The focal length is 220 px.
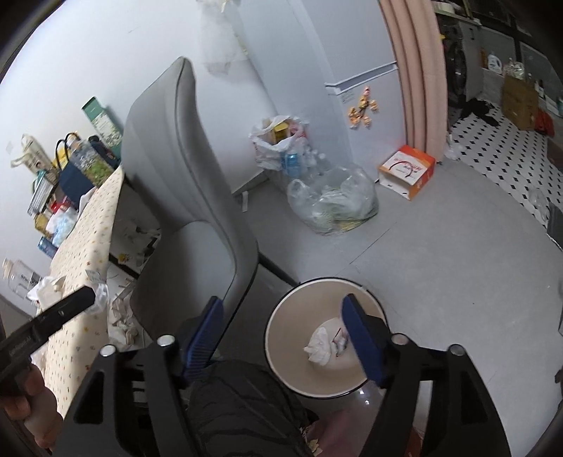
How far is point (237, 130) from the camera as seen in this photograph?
107.0cm

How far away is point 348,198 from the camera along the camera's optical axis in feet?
2.622

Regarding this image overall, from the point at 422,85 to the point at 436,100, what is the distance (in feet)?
0.299

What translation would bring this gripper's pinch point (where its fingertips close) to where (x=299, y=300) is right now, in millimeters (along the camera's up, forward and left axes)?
(-95, 333, -39)

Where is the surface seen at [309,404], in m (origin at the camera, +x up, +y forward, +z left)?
(-0.580, 0.602, -0.097)

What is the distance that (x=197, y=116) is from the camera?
0.316 meters

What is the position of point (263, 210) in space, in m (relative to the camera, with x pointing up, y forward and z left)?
(0.174, 1.232, 0.107)

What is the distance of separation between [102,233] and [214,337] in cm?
37.5

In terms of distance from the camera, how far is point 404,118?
2.762 ft

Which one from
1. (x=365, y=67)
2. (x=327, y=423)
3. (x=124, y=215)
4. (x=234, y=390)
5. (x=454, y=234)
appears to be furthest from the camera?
(x=124, y=215)

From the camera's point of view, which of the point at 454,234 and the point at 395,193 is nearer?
the point at 454,234

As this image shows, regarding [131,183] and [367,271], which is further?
[367,271]

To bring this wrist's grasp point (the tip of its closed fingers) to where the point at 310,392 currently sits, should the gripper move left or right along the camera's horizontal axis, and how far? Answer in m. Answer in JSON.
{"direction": "right", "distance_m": 0.053}

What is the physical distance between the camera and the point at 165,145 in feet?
1.566

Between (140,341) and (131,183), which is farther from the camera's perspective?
(140,341)

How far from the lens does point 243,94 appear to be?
3.101 feet

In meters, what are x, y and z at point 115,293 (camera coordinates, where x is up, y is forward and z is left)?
(-0.386, 1.220, 1.233)

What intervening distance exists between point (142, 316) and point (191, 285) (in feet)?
0.737

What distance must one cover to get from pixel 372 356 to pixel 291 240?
971mm

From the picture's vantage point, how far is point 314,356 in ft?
1.777

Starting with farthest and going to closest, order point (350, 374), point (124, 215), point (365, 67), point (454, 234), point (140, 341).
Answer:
point (140, 341) → point (124, 215) → point (454, 234) → point (365, 67) → point (350, 374)

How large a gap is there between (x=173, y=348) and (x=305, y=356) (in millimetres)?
556

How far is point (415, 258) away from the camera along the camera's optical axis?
753 mm

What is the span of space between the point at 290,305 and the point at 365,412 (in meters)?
0.517

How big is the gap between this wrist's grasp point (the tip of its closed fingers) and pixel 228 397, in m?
0.231

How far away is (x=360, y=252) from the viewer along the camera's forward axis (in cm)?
87.0

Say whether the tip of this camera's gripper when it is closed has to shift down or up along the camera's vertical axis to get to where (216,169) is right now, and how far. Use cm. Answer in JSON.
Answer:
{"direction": "up", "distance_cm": 17.1}
